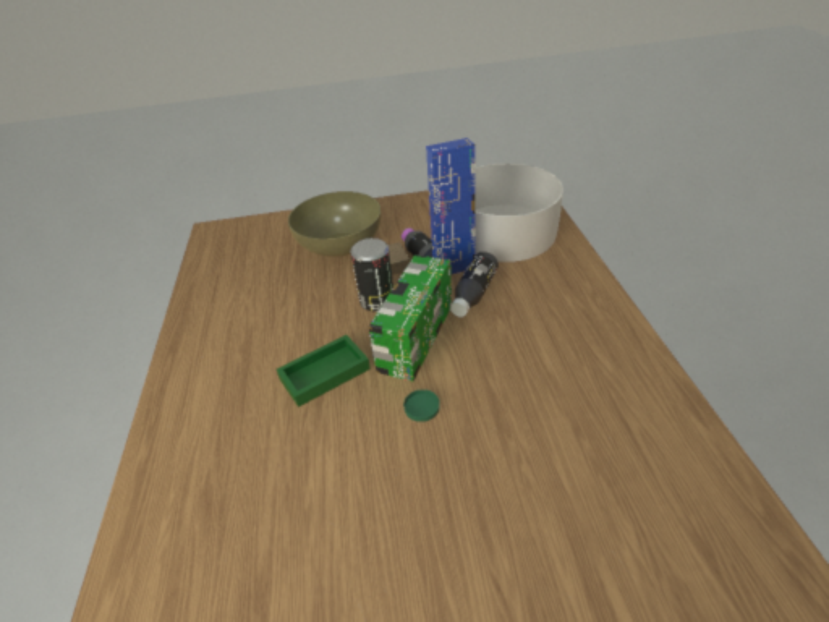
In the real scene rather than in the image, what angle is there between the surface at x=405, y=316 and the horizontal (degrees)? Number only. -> 1
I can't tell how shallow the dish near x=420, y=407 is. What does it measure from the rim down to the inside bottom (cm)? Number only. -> 0.9
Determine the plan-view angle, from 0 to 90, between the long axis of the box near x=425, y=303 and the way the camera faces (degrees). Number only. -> 25
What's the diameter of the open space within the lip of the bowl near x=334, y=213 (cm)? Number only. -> 18.8
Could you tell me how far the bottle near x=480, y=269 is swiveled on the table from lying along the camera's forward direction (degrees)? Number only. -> 28
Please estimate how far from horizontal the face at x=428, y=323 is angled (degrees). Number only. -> 90
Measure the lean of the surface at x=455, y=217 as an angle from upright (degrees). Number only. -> 0
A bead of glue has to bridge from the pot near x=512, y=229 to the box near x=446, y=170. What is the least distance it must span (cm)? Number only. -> 1.4
